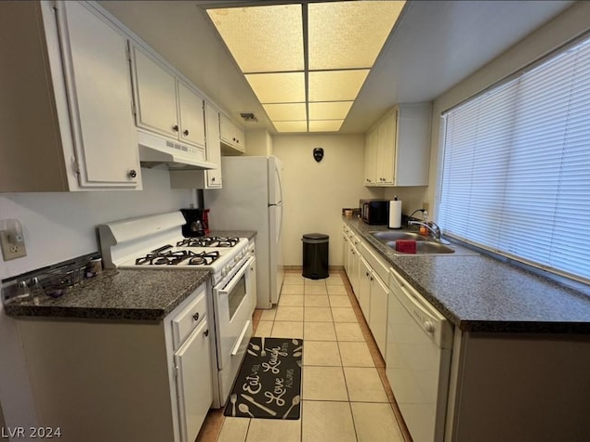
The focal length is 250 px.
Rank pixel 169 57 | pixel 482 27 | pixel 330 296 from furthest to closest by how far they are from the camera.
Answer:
pixel 330 296 → pixel 169 57 → pixel 482 27

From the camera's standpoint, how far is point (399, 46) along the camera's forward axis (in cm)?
145

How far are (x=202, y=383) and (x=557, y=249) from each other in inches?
81.2

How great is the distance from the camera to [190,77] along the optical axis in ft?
6.16

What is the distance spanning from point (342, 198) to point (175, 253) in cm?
288

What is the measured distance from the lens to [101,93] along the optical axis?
1.15 meters

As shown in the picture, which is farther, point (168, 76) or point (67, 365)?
point (168, 76)

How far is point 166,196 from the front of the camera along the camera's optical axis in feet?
7.25

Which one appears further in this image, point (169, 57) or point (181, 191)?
point (181, 191)

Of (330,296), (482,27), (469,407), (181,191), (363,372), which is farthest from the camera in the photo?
(330,296)

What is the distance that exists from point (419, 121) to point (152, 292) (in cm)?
276

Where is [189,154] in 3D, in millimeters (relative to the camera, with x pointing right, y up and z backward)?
(-845, 530, -1954)

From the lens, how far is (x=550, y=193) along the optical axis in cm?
133

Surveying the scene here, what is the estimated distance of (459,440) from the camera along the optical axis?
3.29ft

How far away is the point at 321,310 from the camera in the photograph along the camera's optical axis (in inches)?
112

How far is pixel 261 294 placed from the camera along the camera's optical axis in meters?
2.87

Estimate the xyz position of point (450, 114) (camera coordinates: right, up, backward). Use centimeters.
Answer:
(143, 98, -226)

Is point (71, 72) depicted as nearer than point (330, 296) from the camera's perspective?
Yes

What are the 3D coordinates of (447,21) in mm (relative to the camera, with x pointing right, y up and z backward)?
(756, 989, -1214)

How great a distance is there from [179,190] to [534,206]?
2732 mm

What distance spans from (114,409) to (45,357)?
15.1 inches

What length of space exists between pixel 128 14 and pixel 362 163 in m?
3.40

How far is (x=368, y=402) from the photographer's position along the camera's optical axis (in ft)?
5.42
